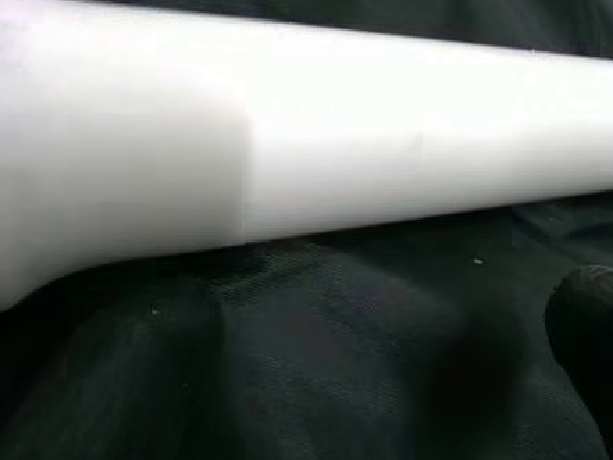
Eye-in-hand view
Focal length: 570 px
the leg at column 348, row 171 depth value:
87 millimeters
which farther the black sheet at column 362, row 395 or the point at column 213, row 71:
the black sheet at column 362, row 395
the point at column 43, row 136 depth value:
64 millimeters
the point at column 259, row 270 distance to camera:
102 millimeters
